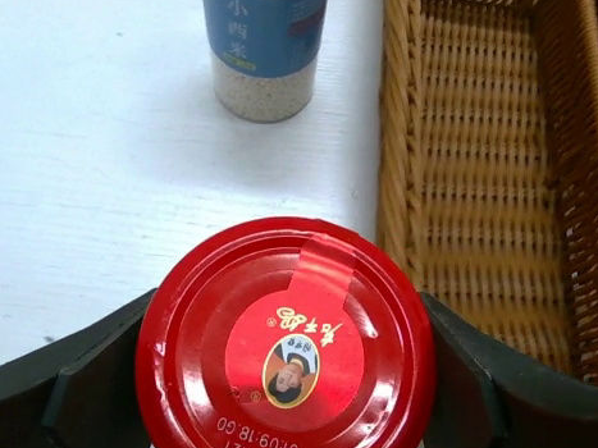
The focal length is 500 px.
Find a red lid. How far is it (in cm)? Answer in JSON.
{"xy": [284, 357], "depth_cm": 10.4}
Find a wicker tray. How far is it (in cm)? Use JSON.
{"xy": [566, 242], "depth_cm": 25.8}
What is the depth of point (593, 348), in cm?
22.5
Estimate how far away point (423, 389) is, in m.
0.106
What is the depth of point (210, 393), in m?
0.101
